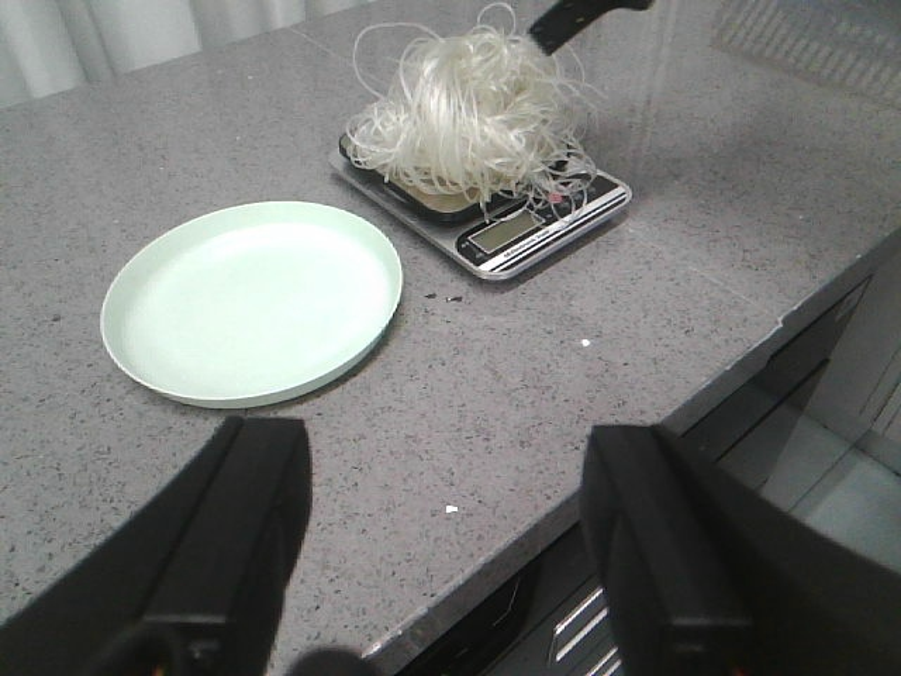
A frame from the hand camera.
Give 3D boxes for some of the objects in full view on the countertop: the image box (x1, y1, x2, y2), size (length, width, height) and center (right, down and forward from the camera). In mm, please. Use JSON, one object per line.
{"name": "light green plate", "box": [100, 201, 403, 408], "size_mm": [174, 174, 21], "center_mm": [-124, -25, 441]}

